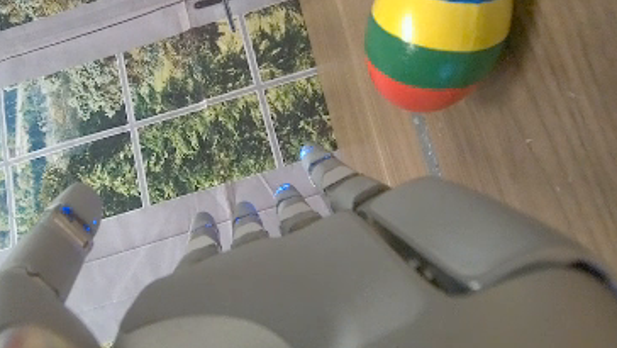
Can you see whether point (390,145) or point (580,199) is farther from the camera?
Point (390,145).
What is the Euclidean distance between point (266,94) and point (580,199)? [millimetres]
432 mm.
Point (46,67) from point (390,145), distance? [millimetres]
527 mm.
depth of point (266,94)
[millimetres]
554 mm.
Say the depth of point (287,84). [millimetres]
560 mm.
